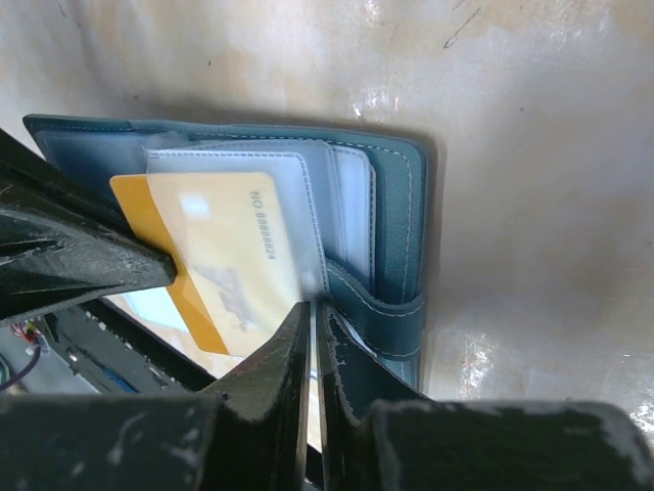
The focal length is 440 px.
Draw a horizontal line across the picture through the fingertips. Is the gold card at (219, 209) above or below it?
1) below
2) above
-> 2)
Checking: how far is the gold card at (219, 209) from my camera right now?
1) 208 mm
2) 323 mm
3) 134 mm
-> 3)
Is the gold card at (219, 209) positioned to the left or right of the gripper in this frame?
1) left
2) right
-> 1)
